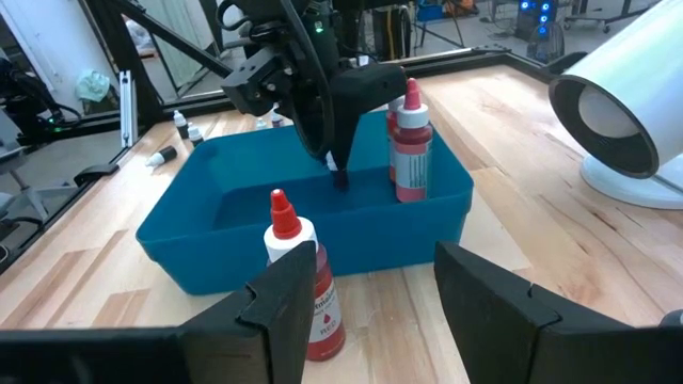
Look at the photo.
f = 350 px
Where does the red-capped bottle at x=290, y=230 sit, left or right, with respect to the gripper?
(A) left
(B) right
(A) left
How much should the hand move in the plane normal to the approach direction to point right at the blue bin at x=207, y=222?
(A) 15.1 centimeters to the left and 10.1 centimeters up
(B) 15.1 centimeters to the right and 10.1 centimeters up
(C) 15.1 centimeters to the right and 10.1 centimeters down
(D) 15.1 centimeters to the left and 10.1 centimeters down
(D) 15.1 centimeters to the left and 10.1 centimeters down
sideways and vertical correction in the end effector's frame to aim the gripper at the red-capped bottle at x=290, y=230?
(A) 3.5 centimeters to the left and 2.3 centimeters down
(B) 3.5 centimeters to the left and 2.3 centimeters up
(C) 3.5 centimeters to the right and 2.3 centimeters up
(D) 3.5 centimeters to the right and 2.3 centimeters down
(A) 3.5 centimeters to the left and 2.3 centimeters down
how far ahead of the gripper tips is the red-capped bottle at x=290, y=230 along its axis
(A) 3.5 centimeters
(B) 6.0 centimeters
(B) 6.0 centimeters
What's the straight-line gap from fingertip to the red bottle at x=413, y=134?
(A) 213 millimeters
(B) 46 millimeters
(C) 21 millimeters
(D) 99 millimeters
(A) 213 millimeters
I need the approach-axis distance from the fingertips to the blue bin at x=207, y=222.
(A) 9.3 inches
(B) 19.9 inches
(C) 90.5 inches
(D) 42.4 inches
(A) 9.3 inches
